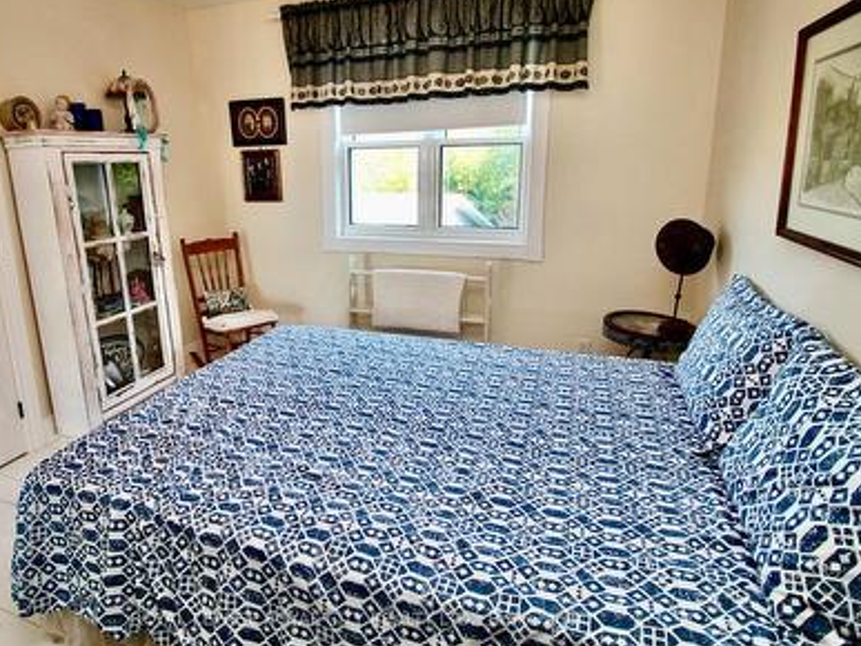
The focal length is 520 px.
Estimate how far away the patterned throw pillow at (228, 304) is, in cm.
347.7
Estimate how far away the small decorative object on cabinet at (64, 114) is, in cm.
256.9
